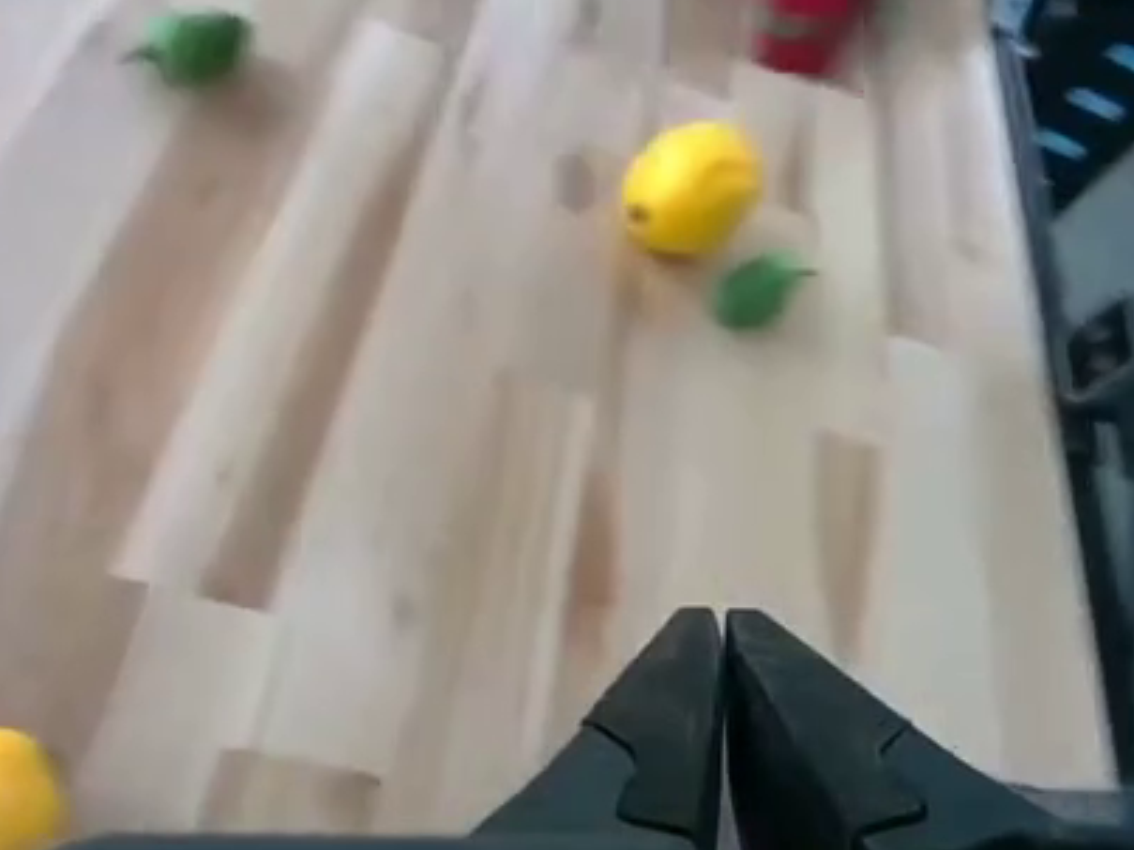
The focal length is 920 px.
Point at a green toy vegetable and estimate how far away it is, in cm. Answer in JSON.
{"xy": [198, 40], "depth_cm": 34.0}
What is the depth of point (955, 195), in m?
0.50
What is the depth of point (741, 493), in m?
0.35
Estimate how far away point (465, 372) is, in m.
0.33
